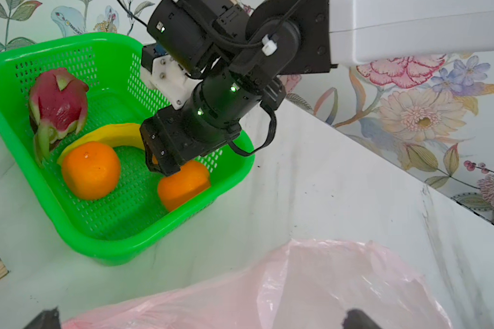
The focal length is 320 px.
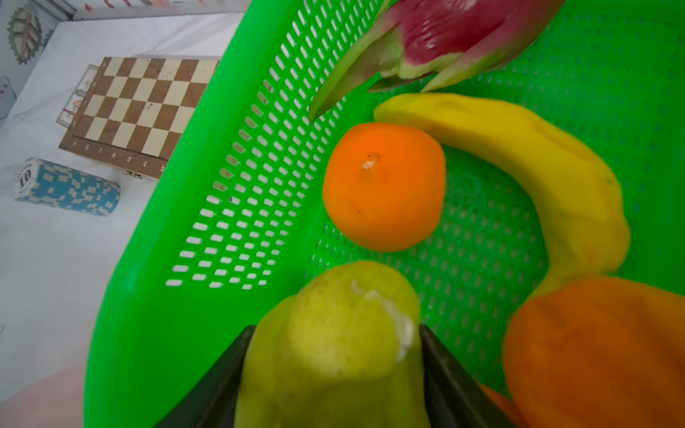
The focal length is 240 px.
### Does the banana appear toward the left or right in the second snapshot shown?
right

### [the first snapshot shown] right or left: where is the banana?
left

